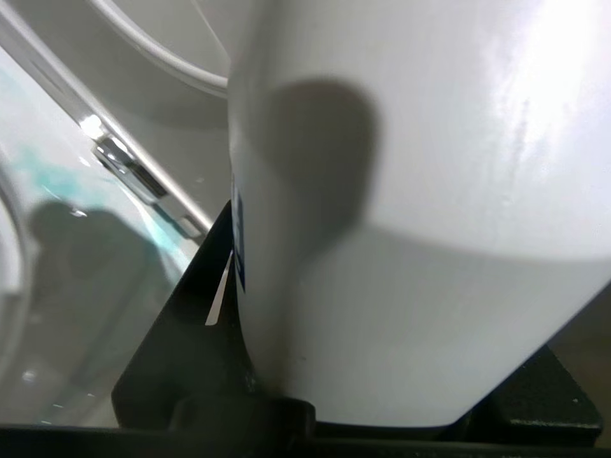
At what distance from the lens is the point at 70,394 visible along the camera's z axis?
0.28 m

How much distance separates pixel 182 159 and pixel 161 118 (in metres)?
0.03

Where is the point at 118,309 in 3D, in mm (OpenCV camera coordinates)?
(-141, 60, 301)

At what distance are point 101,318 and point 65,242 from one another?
0.06m

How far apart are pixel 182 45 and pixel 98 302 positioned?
19.2cm

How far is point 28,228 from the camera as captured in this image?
10.90 inches

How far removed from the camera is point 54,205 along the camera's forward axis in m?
0.28

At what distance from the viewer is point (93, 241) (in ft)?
0.97

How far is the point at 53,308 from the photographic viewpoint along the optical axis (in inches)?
10.98

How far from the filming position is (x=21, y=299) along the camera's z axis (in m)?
0.30

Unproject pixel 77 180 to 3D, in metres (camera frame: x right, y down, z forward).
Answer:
(-0.167, -0.035, 0.294)

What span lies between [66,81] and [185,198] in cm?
10.5

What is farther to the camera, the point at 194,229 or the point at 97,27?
the point at 194,229

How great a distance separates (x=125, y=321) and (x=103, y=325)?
15 millimetres

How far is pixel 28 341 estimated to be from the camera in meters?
0.28

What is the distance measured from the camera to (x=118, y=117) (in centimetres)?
26.2

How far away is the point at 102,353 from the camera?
0.29 m

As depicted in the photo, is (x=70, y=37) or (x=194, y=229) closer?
(x=70, y=37)

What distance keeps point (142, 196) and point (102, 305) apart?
0.286 feet

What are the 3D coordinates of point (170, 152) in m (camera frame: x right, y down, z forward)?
(-0.089, -0.051, 0.266)
